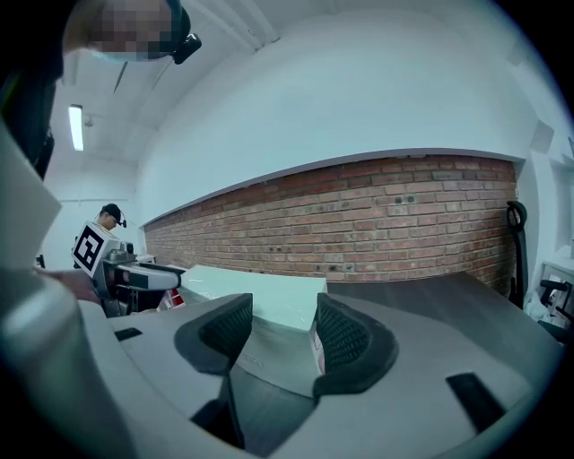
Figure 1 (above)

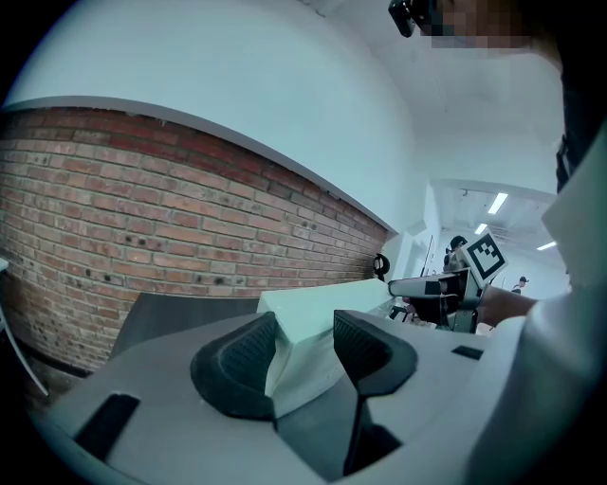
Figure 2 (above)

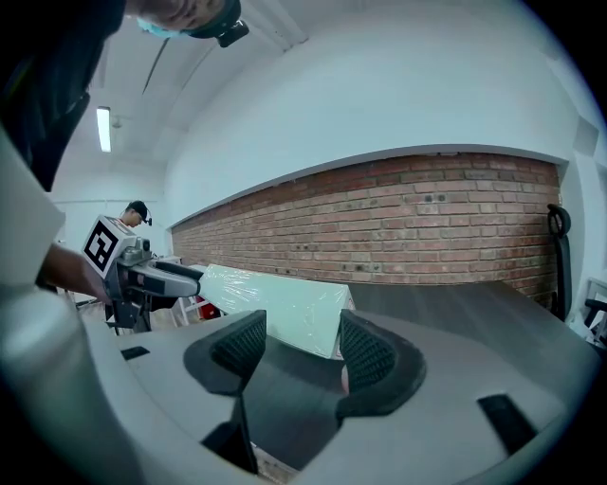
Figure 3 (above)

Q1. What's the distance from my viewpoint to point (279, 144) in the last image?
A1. 83.2 cm

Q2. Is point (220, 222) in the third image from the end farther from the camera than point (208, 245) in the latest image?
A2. no

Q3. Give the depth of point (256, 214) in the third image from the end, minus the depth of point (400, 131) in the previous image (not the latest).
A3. -15.5 cm

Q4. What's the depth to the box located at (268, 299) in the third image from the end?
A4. 10.6 cm

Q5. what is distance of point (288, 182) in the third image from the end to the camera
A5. 82.8 cm

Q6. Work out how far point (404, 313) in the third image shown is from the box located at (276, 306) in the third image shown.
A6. 53.9 cm

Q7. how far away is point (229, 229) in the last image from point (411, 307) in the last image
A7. 154.8 cm

